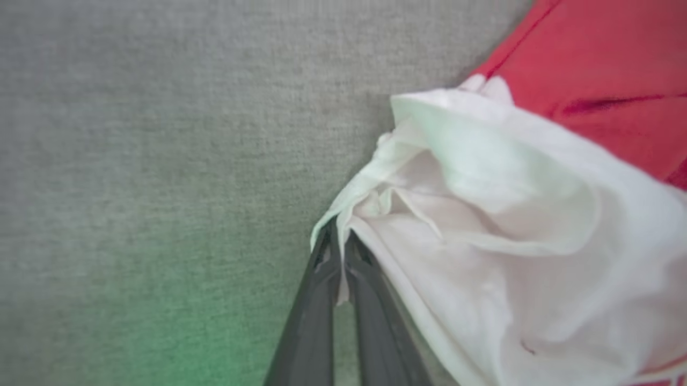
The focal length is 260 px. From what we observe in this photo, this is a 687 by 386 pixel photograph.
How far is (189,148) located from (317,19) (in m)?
0.06

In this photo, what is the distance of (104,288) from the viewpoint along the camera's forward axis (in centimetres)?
7.9

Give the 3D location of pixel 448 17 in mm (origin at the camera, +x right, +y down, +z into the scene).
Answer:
(42, -65, 101)

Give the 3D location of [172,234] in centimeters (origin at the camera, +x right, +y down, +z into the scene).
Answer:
(-5.3, 1.6, 8.2)

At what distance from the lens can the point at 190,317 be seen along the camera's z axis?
8.4 cm

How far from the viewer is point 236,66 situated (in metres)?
0.09

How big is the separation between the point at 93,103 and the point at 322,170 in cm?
7.4

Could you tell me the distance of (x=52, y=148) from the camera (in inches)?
2.99

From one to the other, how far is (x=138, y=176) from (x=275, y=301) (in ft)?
0.19

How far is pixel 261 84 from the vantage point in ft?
0.29

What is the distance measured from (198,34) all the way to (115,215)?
2.49 inches

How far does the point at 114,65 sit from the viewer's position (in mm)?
80

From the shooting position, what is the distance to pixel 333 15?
93 millimetres

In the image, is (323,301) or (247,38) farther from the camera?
(247,38)

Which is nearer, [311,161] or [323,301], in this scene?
[323,301]

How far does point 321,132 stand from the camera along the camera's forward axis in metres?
0.09

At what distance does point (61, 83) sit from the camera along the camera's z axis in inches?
3.04

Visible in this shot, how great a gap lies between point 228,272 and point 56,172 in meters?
0.06

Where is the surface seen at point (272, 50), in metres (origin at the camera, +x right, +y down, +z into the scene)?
(-0.023, -0.045, 0.089)

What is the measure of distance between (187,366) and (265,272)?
0.04 metres
